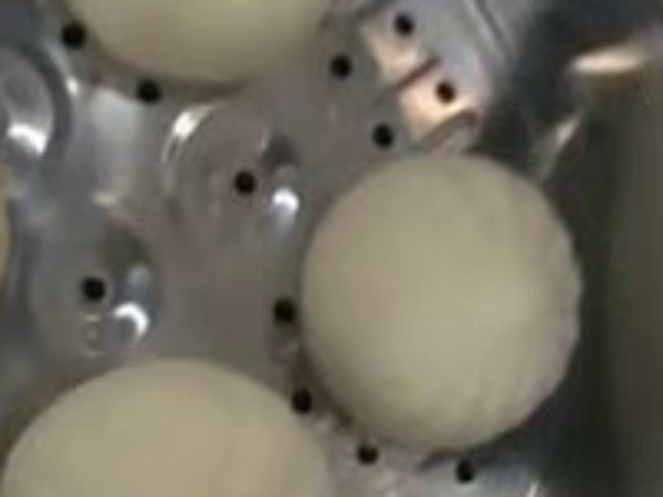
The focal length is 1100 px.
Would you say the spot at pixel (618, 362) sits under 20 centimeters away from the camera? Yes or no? No
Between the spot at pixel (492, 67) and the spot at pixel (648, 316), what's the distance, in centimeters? About 8.0 centimeters
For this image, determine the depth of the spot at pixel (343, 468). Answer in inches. About 11.6 inches
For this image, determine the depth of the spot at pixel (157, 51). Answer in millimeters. About 264 millimeters
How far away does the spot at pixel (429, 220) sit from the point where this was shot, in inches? About 10.9 inches
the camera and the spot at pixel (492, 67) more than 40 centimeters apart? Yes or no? No
